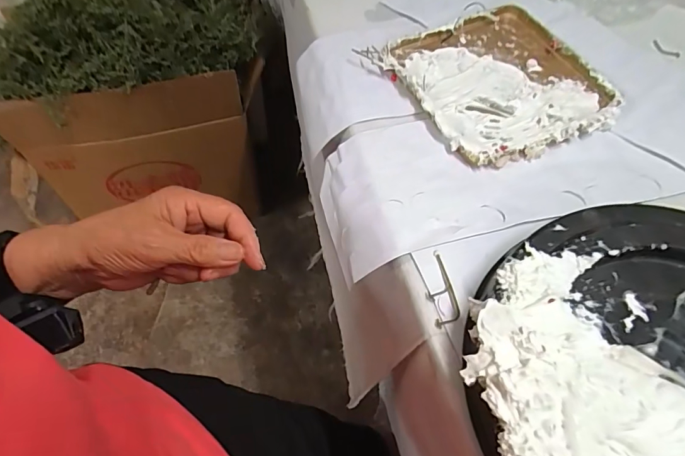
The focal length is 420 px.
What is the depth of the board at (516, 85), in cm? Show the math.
Endpoints: (382, 52), (620, 102)
Real span ≈ 26.5 cm
Span in the image = √((620 − 382)² + (102 − 52)²) = 243 px
Distance from the camera = focal length × real span / span in the image = 420 × 26.5 / 243 = 45.8 cm
